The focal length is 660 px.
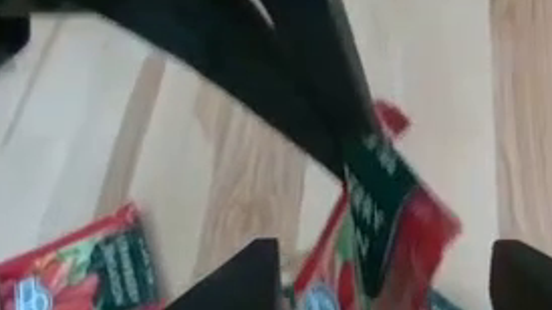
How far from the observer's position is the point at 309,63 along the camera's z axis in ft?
0.409

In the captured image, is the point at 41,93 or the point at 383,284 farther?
the point at 41,93

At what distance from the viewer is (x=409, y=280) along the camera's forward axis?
0.113 metres

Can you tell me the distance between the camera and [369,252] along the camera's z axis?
12.2cm

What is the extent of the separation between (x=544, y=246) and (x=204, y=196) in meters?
0.156

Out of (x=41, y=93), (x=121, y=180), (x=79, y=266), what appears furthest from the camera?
(x=41, y=93)

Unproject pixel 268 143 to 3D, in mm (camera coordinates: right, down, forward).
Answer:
(-3, -5, 324)

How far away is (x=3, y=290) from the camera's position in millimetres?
316

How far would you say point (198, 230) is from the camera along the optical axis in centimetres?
30.8

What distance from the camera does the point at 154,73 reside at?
0.371 metres

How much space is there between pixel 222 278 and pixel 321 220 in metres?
0.205

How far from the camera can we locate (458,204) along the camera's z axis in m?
0.279

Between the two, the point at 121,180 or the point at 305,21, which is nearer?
the point at 305,21

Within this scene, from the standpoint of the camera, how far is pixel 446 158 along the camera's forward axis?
11.52 inches

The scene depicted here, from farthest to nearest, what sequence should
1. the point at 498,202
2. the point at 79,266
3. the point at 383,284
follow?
the point at 79,266
the point at 498,202
the point at 383,284

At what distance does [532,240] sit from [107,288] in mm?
186

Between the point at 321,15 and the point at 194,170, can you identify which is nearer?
the point at 321,15

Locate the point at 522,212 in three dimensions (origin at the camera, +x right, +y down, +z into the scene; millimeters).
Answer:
(104, 24, 268)

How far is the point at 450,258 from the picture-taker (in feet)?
0.875

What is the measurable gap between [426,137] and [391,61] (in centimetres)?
5.1

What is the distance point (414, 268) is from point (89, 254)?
230mm

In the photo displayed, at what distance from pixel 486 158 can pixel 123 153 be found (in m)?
0.182

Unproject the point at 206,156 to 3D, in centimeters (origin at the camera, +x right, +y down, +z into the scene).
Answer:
(-3.4, 0.0, 33.0)
